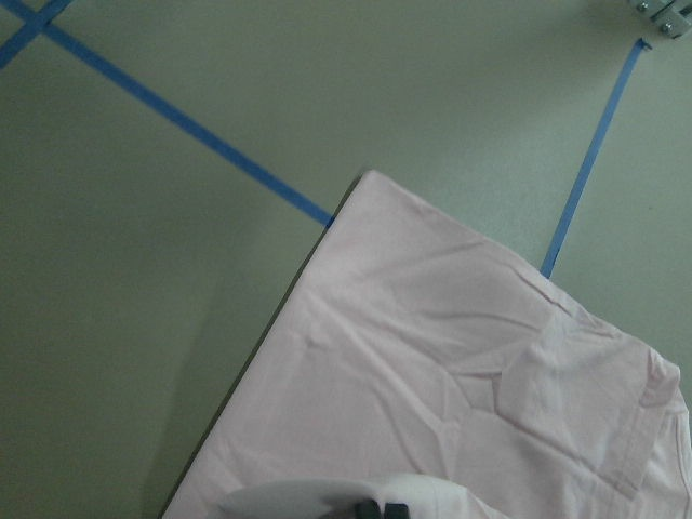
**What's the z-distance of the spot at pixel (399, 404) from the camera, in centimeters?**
Around 34.5 cm

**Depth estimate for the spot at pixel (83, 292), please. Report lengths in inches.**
Around 11.9 in

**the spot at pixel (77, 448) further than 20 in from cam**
No

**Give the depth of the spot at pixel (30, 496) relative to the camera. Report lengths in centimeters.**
Around 27.1 cm

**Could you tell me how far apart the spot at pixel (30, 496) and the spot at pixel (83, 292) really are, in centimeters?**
Around 11.4 cm

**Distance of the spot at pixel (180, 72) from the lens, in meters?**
Around 0.351 m

